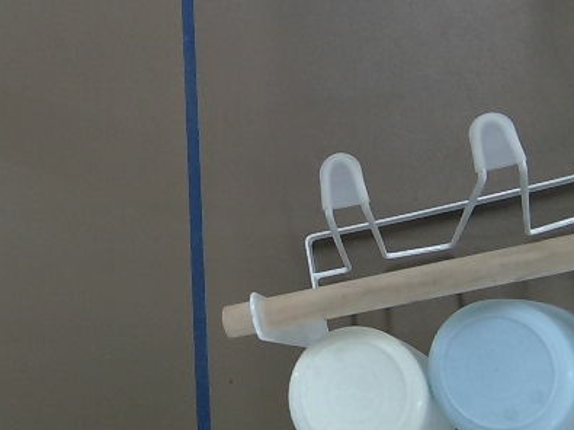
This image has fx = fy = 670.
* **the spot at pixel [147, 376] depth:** 46.7 cm
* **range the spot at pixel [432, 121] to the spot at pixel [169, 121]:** 19.3 cm
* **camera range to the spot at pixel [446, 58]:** 46.0 cm
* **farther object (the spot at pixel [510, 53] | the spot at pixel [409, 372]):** the spot at pixel [510, 53]
